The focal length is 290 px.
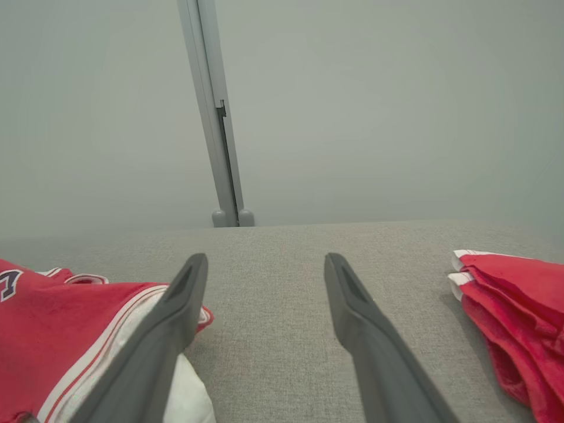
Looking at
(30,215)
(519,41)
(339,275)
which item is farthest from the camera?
(30,215)

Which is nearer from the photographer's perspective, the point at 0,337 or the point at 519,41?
the point at 0,337

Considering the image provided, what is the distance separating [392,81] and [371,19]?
115 mm

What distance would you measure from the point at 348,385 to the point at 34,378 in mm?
217

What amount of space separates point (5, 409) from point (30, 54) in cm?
71.2

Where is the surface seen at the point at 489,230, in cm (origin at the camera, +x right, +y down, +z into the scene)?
(26.8, 2.5, 39.1)

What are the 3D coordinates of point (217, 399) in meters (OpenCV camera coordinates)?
(-0.045, 0.131, 0.188)

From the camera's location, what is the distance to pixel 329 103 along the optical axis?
616 mm

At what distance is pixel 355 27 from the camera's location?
55.4 cm

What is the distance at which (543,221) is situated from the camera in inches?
28.23

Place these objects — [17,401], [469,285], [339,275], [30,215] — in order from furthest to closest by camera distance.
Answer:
[30,215]
[469,285]
[17,401]
[339,275]

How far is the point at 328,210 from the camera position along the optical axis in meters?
0.732

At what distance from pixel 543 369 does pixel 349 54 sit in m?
0.561

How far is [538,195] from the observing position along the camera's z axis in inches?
26.99

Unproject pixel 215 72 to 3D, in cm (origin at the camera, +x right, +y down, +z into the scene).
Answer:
(-13.6, -28.0, 60.1)

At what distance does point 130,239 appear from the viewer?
0.412 m

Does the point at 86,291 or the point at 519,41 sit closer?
the point at 86,291

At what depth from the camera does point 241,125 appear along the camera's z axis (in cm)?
64.3

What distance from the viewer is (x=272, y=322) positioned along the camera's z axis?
247 millimetres

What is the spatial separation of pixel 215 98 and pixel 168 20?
0.524ft

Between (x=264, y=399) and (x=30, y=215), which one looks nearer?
(x=264, y=399)

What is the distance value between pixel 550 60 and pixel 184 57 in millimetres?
687

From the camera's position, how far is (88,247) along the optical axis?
398mm
